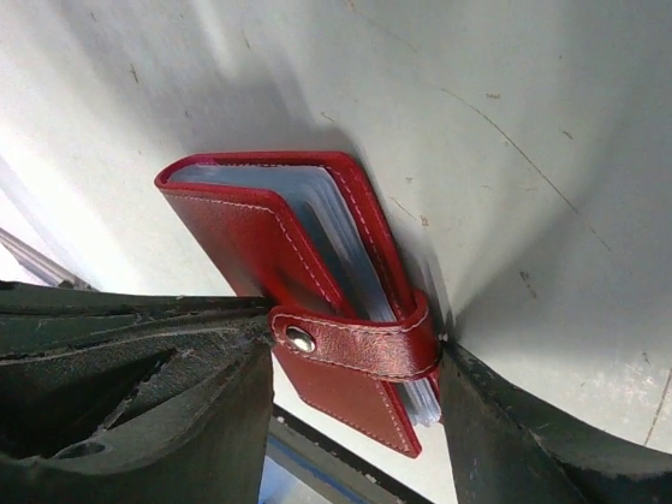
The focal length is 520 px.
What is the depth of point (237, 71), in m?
0.122
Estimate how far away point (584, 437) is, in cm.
8.0
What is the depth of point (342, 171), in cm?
11.7
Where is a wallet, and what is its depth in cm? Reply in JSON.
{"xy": [245, 197], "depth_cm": 12.6}
